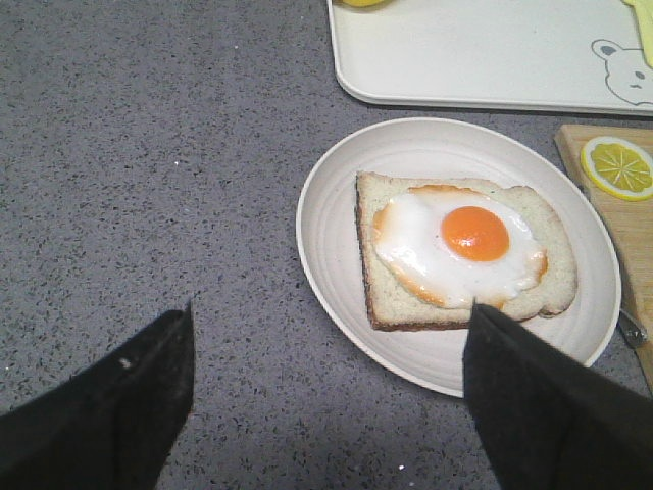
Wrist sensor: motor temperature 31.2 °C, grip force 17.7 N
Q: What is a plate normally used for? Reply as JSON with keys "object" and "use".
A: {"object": "plate", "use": "holding and serving food"}
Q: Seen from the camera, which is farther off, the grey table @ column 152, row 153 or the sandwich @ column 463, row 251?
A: The grey table.
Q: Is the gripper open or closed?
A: The gripper is open.
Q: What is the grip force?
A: 17.7 N
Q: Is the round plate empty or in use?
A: In use, with food on it
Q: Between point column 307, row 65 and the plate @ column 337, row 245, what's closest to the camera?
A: The plate @ column 337, row 245.
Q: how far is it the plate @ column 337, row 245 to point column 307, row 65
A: 0.178m.
